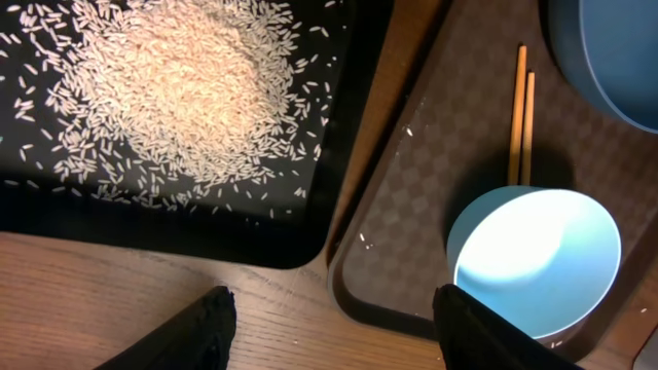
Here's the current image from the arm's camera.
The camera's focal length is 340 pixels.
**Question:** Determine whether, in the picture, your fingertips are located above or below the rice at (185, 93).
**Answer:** below

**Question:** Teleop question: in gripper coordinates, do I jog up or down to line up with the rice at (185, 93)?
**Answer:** up

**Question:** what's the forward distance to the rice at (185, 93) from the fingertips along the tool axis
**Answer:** about 136 millimetres

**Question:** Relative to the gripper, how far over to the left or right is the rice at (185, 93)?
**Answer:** left 89 millimetres

